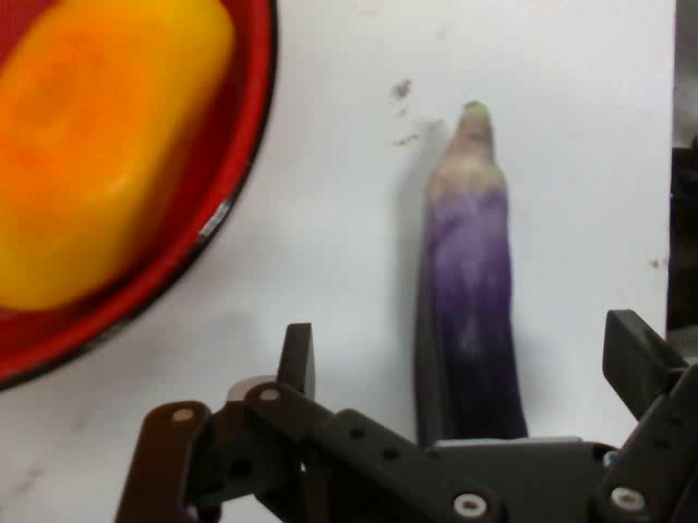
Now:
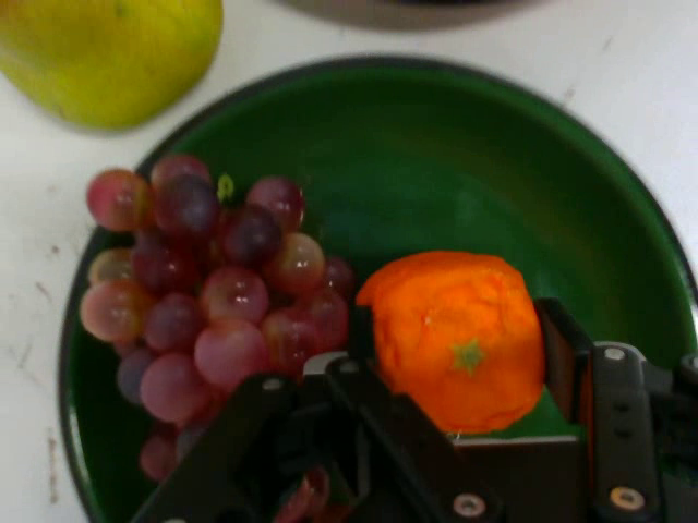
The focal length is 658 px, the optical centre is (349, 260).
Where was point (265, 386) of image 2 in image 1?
on the gripper
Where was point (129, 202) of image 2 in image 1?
out of view
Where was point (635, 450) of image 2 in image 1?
on the gripper
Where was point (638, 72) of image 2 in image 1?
[107, 459]
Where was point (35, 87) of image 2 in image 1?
out of view
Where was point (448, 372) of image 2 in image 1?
out of view
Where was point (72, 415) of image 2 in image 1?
out of view
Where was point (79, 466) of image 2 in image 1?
out of view
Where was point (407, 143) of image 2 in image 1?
out of view
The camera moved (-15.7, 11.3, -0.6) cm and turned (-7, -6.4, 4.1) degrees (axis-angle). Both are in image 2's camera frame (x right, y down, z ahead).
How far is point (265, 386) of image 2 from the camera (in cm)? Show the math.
Same point in image 1: it moves with the camera, so can't triangulate
Estimated depth ≈ 13.9 cm
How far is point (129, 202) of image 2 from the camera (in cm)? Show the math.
Same point in image 1: out of view, so can't triangulate
Estimated depth ≈ 20.7 cm
